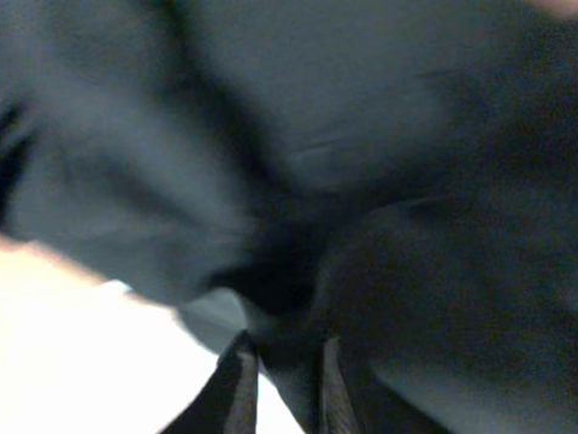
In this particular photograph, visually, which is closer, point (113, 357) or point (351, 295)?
point (351, 295)

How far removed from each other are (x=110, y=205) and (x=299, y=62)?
0.316ft

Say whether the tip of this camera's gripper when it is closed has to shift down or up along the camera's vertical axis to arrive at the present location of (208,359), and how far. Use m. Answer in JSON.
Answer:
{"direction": "down", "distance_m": 0.037}

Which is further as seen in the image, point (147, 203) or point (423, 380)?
point (147, 203)

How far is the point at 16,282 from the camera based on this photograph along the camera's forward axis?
23.5cm

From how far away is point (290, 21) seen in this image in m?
0.150

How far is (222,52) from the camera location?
0.155m

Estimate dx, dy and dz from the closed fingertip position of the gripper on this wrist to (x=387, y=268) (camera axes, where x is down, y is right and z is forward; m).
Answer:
(-0.015, 0.038, 0.053)

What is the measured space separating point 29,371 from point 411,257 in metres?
0.240

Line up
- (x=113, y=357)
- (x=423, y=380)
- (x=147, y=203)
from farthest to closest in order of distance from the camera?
(x=113, y=357) > (x=147, y=203) > (x=423, y=380)

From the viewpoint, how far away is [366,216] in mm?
156

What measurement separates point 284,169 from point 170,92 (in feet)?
0.172

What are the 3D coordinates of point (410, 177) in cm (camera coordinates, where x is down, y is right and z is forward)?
(-1.5, 4.7, 15.0)

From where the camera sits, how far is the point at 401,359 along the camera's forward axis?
0.455 feet

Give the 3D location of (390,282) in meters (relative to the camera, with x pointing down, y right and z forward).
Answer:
(0.025, 0.038, 0.147)

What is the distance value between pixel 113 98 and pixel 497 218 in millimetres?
152

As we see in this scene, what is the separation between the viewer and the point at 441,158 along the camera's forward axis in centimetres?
14.7

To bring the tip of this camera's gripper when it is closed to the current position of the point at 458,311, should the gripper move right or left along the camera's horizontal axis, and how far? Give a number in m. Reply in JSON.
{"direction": "right", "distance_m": 0.062}

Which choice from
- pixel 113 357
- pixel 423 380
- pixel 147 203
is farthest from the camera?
pixel 113 357

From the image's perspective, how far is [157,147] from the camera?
0.149 meters

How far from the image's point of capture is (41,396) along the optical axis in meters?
0.238

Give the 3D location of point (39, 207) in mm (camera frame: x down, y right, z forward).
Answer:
(-4, -113, 175)

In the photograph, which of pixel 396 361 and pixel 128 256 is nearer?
pixel 396 361

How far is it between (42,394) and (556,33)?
1.036ft

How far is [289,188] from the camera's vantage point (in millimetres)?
155

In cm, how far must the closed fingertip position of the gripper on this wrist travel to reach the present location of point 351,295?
5.8
